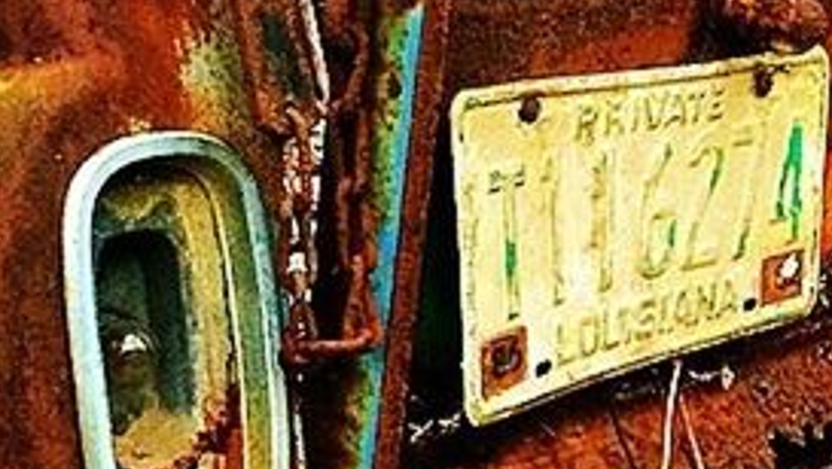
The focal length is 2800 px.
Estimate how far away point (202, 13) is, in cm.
123.6
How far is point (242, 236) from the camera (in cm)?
124.4
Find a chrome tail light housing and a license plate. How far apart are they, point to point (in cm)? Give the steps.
Chrome tail light housing: at (175, 351), depth: about 123.3 cm
License plate: at (632, 217), depth: about 145.2 cm
Difference in the image plane: about 20.2 cm
Depth difference = 145.2 - 123.3 = 21.9 cm
Total distance = sqrt(difference in the image plane^2 + depth difference^2) = sqrt(20.2^2 + 21.9^2) = 29.8 cm
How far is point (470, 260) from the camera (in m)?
1.367
